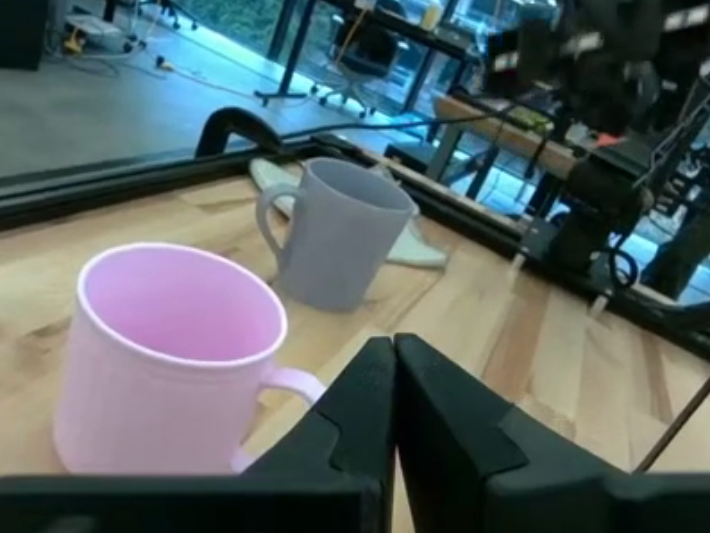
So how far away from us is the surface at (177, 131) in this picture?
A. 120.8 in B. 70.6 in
A
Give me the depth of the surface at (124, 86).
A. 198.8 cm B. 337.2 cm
B
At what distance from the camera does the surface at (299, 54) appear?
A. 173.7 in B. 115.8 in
A
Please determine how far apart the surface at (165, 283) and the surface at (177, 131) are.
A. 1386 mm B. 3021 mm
B
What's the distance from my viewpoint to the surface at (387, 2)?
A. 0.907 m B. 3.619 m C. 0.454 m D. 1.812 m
B
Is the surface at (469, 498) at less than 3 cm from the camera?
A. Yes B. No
B
